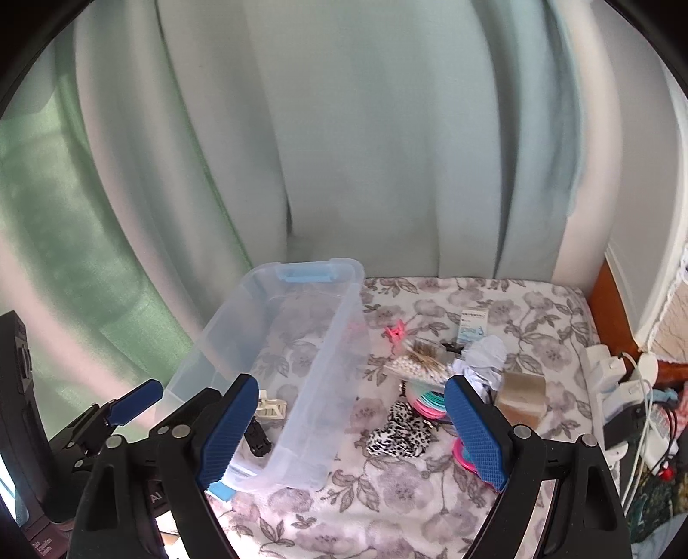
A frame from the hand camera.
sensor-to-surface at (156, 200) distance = 30.1 centimetres
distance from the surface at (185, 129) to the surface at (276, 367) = 45.0 centimetres
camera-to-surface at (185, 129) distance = 29.0 centimetres
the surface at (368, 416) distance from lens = 35.0 centimetres
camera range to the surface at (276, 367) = 46.2 centimetres
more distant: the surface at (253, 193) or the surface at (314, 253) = the surface at (314, 253)
